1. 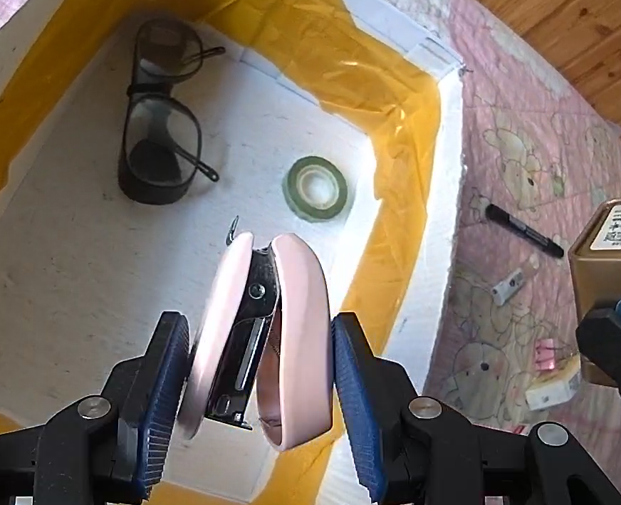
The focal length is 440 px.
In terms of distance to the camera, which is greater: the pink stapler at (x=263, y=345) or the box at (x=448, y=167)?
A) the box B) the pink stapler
A) the box
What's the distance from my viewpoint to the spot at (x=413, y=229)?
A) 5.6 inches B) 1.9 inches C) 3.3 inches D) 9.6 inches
D) 9.6 inches
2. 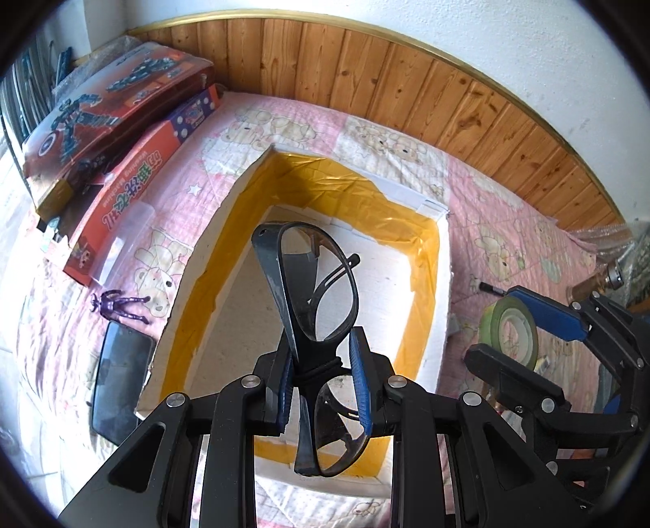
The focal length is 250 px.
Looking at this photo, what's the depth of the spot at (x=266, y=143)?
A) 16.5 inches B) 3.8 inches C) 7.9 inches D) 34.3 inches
A) 16.5 inches
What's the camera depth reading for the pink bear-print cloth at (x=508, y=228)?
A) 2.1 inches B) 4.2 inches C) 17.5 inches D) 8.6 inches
C) 17.5 inches
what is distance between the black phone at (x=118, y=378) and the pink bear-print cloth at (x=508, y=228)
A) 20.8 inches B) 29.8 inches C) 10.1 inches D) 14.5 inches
B) 29.8 inches
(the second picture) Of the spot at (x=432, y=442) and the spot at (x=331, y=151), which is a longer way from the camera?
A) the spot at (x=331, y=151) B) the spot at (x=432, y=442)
A) the spot at (x=331, y=151)
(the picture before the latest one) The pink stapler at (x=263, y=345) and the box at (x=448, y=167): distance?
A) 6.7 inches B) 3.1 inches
A) 6.7 inches
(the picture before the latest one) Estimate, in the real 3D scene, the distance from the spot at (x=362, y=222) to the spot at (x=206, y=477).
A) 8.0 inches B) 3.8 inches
A) 8.0 inches
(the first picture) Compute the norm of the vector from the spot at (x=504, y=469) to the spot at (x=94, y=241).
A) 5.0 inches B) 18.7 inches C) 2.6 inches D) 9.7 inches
D) 9.7 inches
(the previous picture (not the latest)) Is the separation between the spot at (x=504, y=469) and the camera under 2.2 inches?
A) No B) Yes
A) No
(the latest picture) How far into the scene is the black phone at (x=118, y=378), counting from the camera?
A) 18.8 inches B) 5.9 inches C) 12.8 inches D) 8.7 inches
D) 8.7 inches
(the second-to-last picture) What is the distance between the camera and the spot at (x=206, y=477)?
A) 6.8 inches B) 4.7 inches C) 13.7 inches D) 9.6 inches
D) 9.6 inches
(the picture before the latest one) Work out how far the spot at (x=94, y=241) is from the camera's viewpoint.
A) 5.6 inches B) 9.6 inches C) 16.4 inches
B) 9.6 inches
